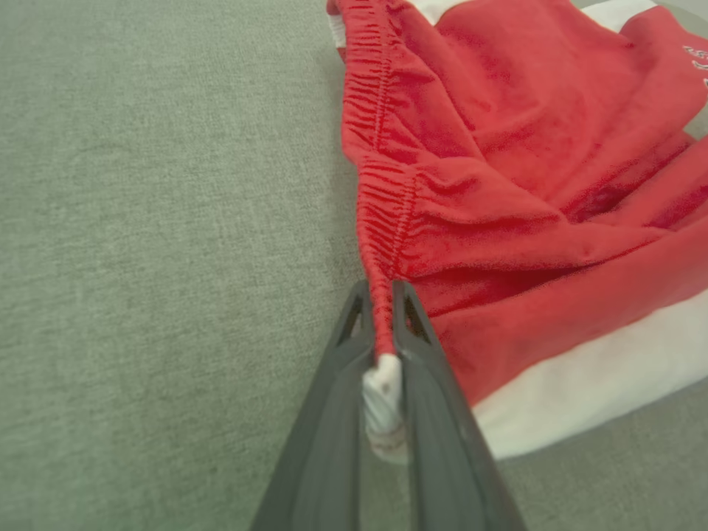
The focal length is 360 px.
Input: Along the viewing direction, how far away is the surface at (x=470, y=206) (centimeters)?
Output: 11.8 centimeters
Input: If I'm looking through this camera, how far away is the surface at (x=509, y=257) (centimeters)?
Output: 11.8 centimeters
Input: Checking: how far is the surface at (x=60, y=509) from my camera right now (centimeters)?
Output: 8.3 centimeters
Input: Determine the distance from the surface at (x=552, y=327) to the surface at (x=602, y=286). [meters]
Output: 0.025 meters
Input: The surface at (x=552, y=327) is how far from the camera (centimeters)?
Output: 11.3 centimeters
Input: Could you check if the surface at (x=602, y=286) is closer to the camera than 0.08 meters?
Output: nope
